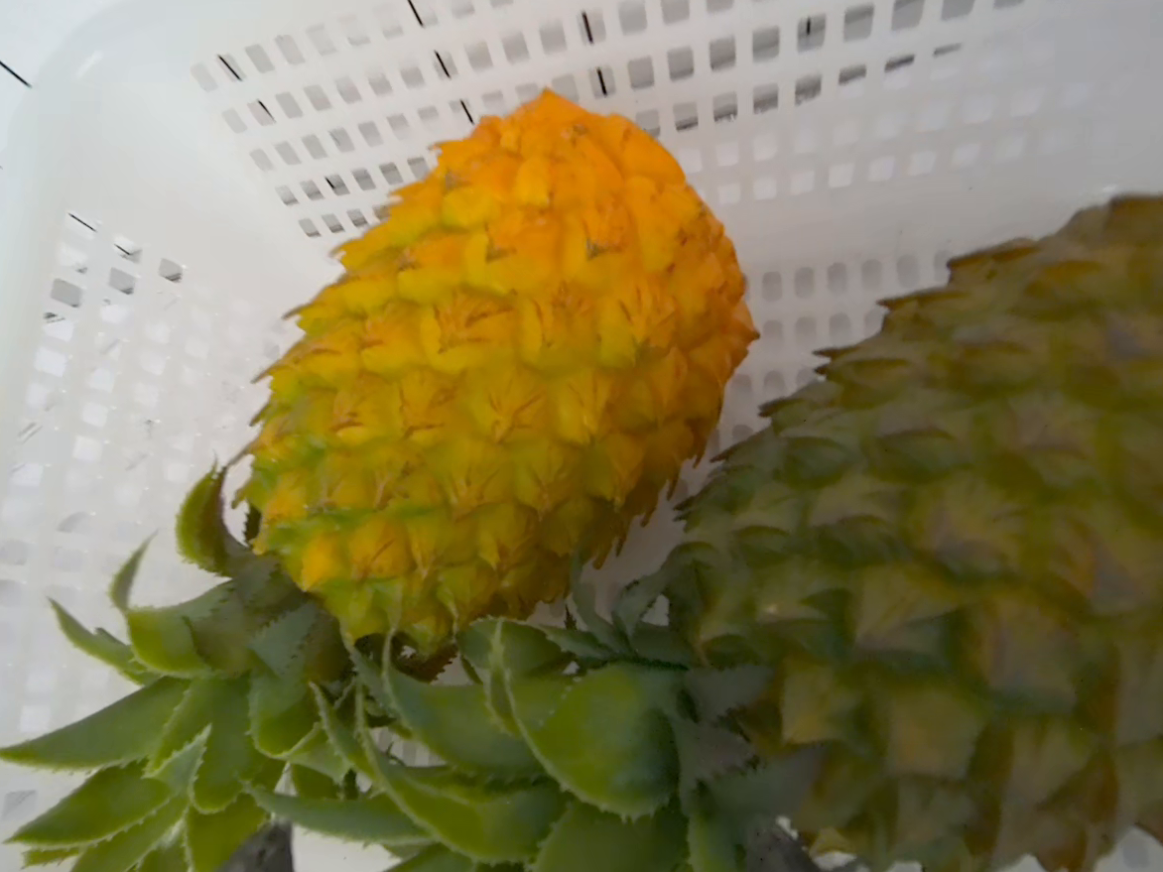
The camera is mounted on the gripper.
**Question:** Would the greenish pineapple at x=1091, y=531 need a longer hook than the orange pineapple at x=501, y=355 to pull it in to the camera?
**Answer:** no

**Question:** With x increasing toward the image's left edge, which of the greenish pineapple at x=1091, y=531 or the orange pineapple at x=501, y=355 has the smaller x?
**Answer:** the greenish pineapple

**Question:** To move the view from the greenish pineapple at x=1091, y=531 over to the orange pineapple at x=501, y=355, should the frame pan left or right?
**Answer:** left

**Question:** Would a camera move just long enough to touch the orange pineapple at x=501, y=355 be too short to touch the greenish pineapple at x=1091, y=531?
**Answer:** no

